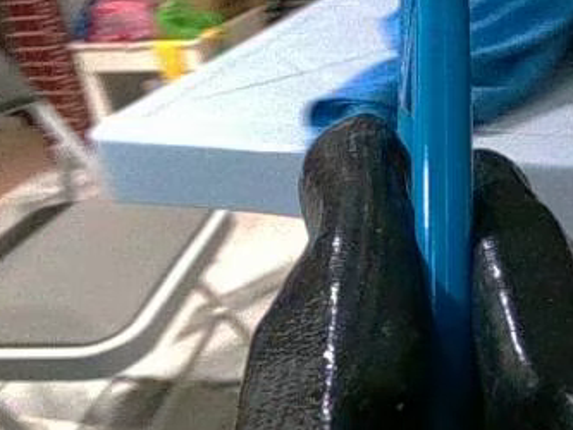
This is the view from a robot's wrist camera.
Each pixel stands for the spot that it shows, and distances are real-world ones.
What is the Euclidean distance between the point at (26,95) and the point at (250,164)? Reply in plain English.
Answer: A straight line from the point at (26,95) to the point at (250,164) would be 34.0in long.
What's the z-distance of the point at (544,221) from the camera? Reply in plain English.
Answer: From the lens, the point at (544,221) is about 2.8in away.
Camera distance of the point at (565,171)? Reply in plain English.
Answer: Looking through the camera, the point at (565,171) is about 13.0in away.
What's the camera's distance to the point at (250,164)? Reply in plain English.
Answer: Along the camera's viewing axis, the point at (250,164) is 15.5in out.
